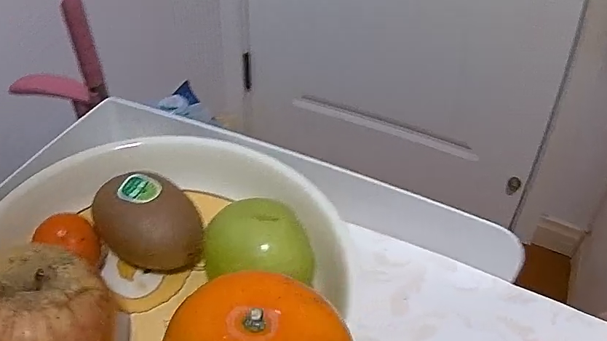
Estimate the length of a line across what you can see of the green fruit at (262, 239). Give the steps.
Real size: about 4.7 cm
Edges: (204, 237), (309, 242)
Size in pixels = sqrt((309 - 204)^2 + (242 - 237)^2) = 105 px
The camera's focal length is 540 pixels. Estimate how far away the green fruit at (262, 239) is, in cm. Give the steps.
Depth = focal length * real size / size in pixels = 540 * 4.7 / 105 = 24.2 cm
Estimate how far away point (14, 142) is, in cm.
85.2
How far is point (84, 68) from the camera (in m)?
0.48
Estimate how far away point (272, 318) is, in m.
0.13
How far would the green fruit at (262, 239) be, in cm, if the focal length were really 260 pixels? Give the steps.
Depth = focal length * real size / size in pixels = 260 * 4.7 / 105 = 11.6 cm
